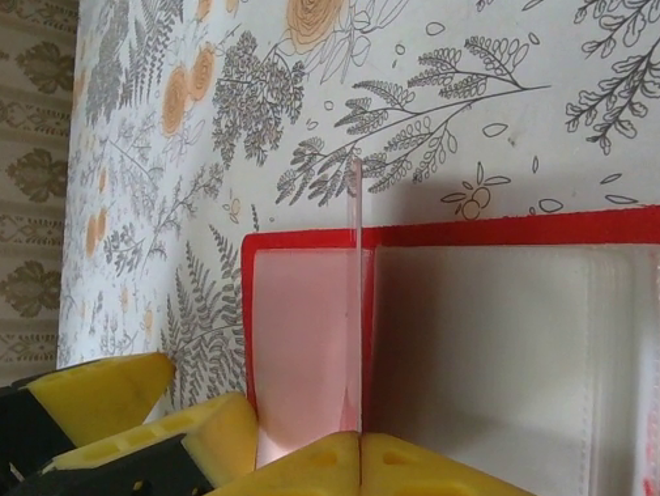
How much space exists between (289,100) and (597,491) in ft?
0.522

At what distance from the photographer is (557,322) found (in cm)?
9.2

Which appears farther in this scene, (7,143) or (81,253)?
(7,143)

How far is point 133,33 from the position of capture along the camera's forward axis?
0.396 metres

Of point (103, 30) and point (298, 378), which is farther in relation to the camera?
point (103, 30)

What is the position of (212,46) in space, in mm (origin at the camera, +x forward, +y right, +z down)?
(262, -59, -101)

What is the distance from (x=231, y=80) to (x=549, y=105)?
0.553 feet

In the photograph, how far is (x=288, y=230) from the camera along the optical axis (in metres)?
0.185

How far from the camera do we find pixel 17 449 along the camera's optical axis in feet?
0.746

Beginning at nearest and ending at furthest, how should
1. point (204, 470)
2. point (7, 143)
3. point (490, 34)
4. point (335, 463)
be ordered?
point (335, 463) → point (490, 34) → point (204, 470) → point (7, 143)

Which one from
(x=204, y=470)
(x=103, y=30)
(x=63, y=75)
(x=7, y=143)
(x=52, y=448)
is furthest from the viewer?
(x=63, y=75)

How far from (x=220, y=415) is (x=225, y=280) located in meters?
0.072

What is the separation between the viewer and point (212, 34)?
0.263 m

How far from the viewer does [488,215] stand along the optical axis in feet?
0.376

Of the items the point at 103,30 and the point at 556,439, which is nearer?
the point at 556,439

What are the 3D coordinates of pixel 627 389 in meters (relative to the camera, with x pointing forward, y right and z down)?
(0.080, 0.049, 0.023)

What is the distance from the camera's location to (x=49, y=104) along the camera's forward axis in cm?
66.8

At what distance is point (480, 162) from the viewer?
118 millimetres

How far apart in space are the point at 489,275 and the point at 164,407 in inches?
8.93

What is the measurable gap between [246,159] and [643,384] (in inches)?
6.89

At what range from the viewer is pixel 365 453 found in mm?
81

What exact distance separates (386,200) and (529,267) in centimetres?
5.5

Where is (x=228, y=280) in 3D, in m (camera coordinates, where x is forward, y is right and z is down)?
(0.224, -0.044, 0.014)
